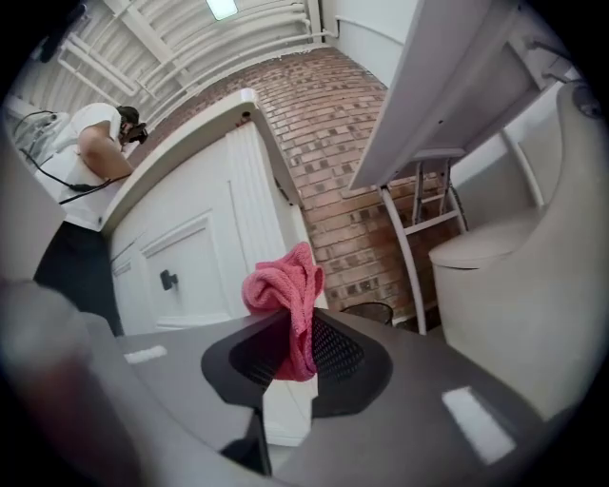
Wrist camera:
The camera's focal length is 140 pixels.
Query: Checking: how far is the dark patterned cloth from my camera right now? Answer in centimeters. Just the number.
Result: not in this picture
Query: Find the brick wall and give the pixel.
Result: (x=333, y=132)
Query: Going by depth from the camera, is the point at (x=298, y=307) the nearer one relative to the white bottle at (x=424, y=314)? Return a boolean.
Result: not in view
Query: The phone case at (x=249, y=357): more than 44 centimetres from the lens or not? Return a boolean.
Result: no phone case in view
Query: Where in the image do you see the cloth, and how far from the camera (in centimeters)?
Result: (x=286, y=297), 9.5 centimetres
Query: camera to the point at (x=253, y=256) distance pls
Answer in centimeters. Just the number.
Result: 16.2
